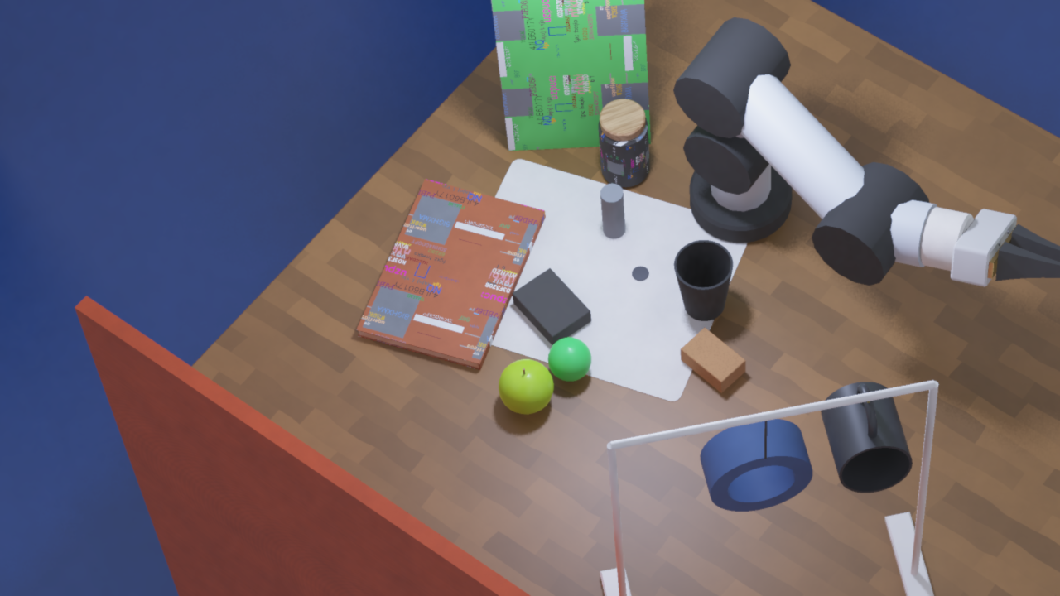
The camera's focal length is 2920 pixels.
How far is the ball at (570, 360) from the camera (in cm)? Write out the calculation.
Actual span ≈ 5.3 cm
Endpoints: (570, 338), (570, 381)
Apparent span = 381 − 338 = 43 px
Distance from the camera = focal length × actual span ÷ apparent span = 2920 × 5.3 ÷ 43 = 359.9 cm
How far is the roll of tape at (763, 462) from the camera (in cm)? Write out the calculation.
Actual span ≈ 11.2 cm
Endpoints: (706, 479), (806, 451)
Apparent span = √((806 − 706)² + (479 − 451)²) = 104 px
Distance from the camera = focal length × actual span ÷ apparent span = 2920 × 11.2 ÷ 104 = 314.5 cm
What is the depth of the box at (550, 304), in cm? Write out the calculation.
Actual span ≈ 8.9 cm
Endpoints: (529, 282), (575, 332)
Apparent span = √((575 − 529)² + (332 − 282)²) = 68 px
Distance from the camera = focal length × actual span ÷ apparent span = 2920 × 8.9 ÷ 68 = 382.2 cm
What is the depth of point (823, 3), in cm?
491.1
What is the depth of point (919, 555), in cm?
337.2
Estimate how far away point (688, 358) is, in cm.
358.0
